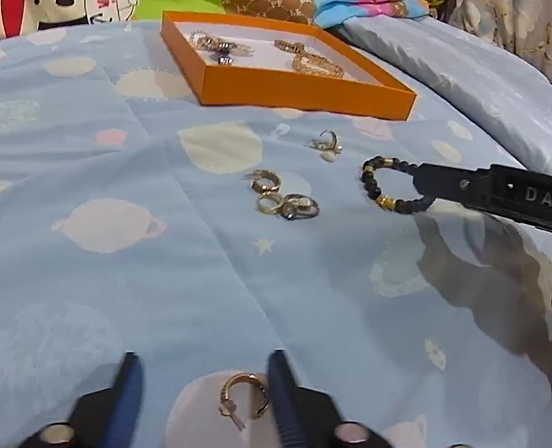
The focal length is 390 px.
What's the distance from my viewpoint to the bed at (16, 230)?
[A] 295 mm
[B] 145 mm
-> B
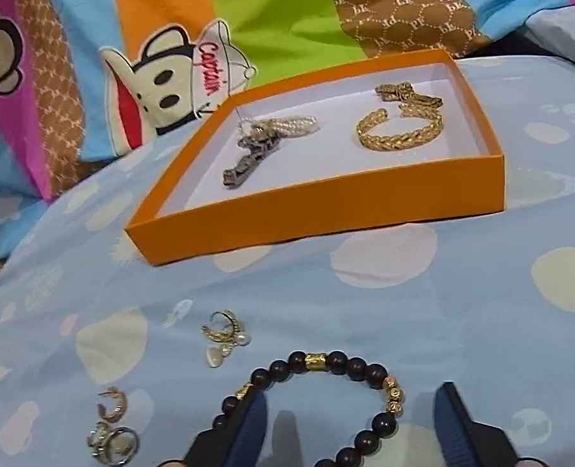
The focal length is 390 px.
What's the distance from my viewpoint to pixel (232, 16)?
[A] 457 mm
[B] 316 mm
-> A
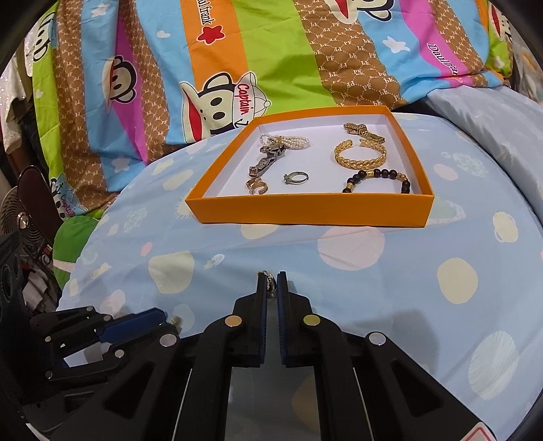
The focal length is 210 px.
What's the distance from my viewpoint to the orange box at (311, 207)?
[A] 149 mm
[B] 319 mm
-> A
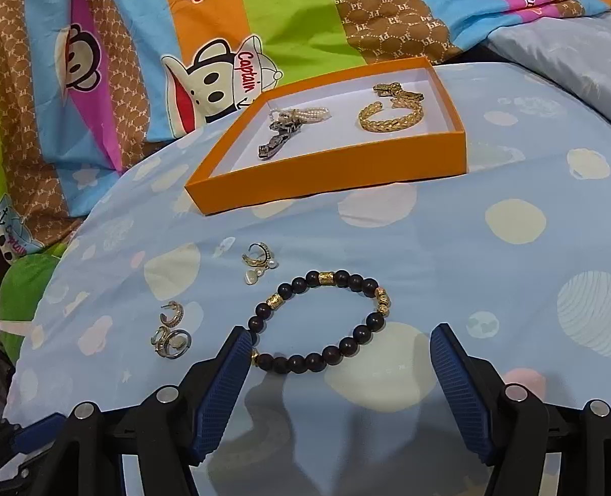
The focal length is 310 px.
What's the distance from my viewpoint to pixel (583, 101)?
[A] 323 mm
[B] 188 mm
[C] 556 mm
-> B
